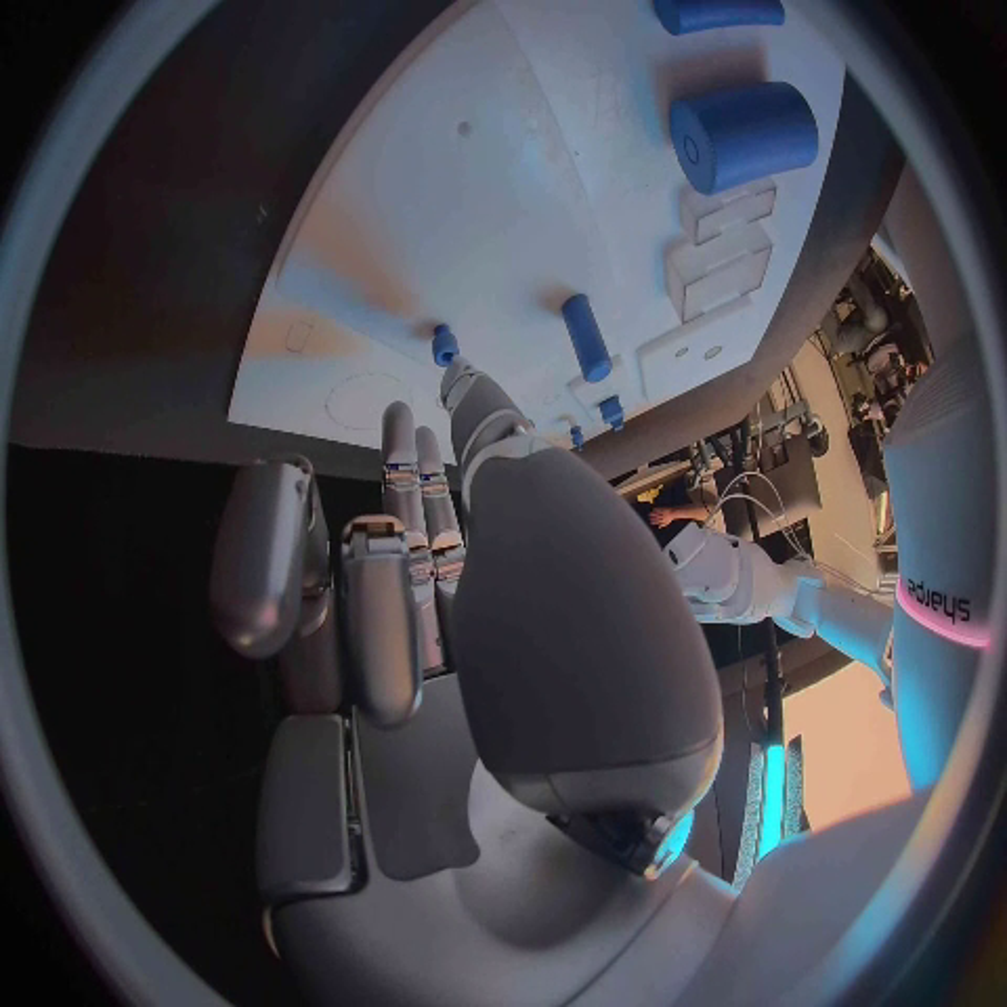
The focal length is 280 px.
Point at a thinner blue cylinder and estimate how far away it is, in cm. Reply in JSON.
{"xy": [592, 355], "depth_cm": 12.8}
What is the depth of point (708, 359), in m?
0.235
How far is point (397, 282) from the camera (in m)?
0.109
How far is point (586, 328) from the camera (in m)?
0.131
